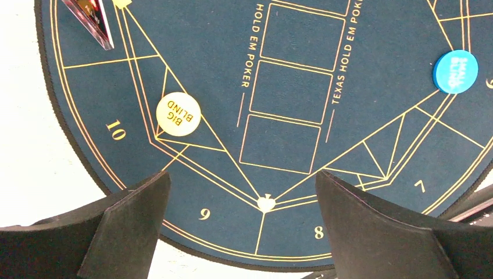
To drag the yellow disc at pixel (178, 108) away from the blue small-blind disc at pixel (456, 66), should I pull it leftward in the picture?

Yes.

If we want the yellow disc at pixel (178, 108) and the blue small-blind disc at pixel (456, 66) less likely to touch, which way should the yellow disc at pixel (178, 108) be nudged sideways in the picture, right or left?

Left.

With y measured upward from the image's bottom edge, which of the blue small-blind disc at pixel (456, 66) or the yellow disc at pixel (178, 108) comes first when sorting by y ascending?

The yellow disc.

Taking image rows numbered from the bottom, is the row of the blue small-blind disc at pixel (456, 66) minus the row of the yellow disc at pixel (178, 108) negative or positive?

Positive.

